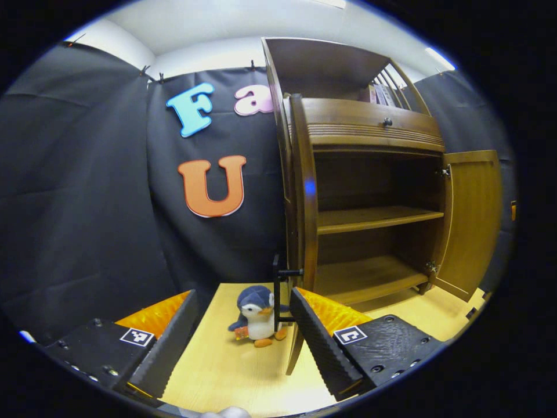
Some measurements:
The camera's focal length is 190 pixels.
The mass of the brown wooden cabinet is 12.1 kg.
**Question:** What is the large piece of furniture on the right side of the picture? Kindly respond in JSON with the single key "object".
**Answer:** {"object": "wooden cabinet"}

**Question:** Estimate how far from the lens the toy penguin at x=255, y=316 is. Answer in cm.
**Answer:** 39.6

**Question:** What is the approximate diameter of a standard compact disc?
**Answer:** A standard compact disc is approximately 12 centimetres in diameter.

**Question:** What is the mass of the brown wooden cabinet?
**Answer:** The mass of the brown wooden cabinet is 12.1 kg.

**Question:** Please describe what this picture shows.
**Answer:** A wide-angle view from a gripper shows a plush penguin on a light wooden surface beside a brown wooden cabinet with open doors, with colourful letters on a black curtain behind.

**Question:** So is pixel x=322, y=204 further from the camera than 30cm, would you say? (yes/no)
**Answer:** yes

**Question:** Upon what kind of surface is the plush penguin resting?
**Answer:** The plush penguin is on a light wooden surface.

